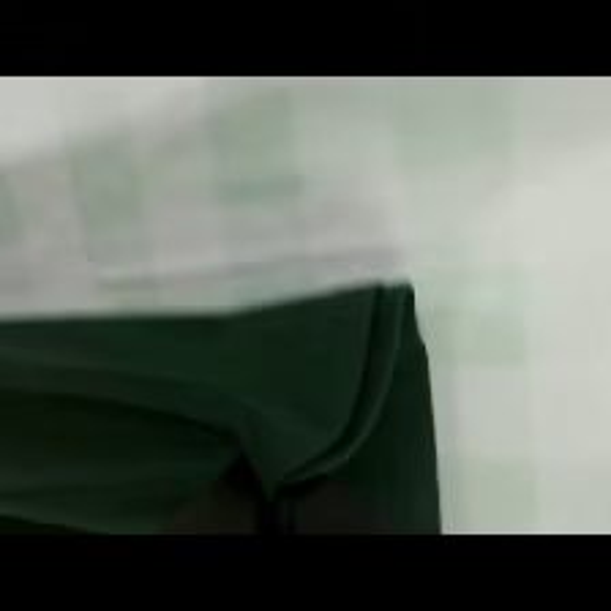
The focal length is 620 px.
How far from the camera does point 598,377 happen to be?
9.13 inches

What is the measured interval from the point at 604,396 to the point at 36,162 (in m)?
0.278

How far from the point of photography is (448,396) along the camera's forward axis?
0.846ft

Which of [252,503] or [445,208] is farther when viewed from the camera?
[445,208]

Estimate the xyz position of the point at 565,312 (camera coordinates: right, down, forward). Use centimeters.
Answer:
(11.1, -1.0, 23.1)

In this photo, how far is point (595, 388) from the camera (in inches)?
9.18

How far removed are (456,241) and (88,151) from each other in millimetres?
178

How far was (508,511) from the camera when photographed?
25.9 centimetres

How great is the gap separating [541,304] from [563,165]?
0.164 ft

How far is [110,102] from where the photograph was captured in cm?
29.0

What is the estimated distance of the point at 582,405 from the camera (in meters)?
0.237

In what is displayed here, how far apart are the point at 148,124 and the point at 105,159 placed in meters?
0.030

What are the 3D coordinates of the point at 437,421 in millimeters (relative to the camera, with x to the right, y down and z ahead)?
(72, 34, 262)

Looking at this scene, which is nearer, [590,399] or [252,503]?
[252,503]

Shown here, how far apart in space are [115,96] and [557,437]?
0.240 m

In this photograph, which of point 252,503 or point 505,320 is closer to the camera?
point 252,503

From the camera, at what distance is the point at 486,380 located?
250mm

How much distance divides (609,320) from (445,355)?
59mm

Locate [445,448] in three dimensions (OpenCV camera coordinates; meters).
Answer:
(0.076, 0.046, 0.264)

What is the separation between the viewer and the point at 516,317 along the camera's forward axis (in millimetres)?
239

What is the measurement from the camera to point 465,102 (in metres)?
0.227
